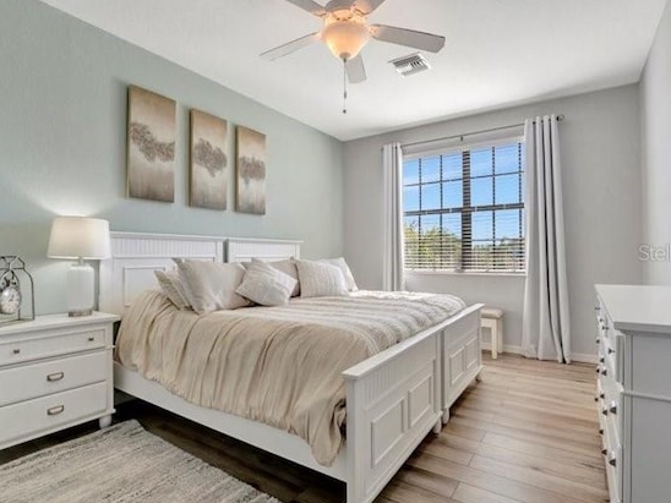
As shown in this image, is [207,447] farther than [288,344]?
Yes

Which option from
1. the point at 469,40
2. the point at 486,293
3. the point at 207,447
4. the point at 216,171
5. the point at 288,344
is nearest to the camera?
the point at 288,344

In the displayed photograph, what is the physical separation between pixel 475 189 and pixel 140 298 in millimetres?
3640

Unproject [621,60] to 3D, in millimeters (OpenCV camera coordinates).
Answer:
(2372, -1584, 3045)

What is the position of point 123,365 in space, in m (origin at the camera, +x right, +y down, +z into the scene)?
(-1.42, 0.76, 2.49)

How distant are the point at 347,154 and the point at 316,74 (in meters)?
2.00

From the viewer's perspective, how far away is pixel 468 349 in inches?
114

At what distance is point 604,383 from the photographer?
177 centimetres

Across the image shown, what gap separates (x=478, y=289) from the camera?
431 centimetres

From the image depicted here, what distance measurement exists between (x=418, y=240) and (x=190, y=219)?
2765mm

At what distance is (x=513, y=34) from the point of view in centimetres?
267

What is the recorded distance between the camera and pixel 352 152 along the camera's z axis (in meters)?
5.20

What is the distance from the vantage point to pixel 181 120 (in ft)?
10.5

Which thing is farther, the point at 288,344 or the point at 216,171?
the point at 216,171

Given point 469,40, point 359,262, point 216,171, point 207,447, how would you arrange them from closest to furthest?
point 207,447, point 469,40, point 216,171, point 359,262

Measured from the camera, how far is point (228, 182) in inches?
141

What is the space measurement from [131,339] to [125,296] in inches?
17.3

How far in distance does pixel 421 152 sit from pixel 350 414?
12.7ft

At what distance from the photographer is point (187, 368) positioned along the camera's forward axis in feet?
6.83

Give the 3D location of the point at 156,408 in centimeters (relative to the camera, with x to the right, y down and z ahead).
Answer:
(-131, 115, 272)

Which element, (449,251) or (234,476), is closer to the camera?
(234,476)

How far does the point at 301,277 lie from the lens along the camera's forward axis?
10.4 ft

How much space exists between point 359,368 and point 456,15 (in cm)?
238
